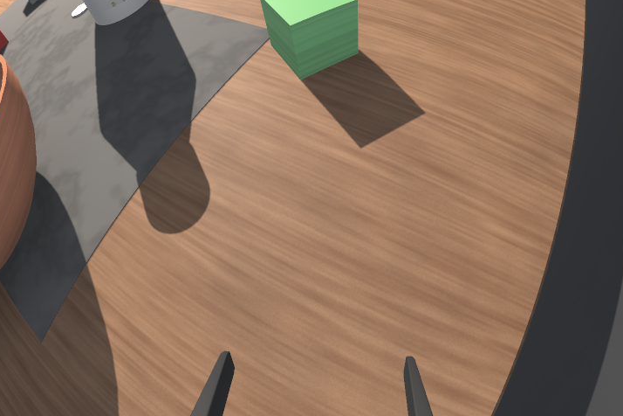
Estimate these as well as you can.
**Question:** find the forward offset of the coin from the fingertips along the tool axis
Reply in plain English.
**Answer:** The coin: 24.1 cm.

**Question:** find the forward offset of the block @ [311, 31] from the fingertips along the tool axis
Reply in plain English.
**Answer:** The block @ [311, 31]: 12.0 cm.

**Question:** find the forward offset of point [100, 243] from the fingertips along the tool axis
Reply in plain English.
**Answer:** Point [100, 243]: 5.9 cm.

**Question:** find the forward offset of point [448, 140] from the fingertips along the tool axis
Reply in plain English.
**Answer:** Point [448, 140]: 10.0 cm.

**Question:** find the forward offset of point [371, 125] from the fingertips along the tool axis
Reply in plain English.
**Answer:** Point [371, 125]: 10.7 cm.

**Question:** how much do we shift the wrist sideways to center the fingers on the coin
Reply in plain English.
**Answer:** About 25.4 cm left.

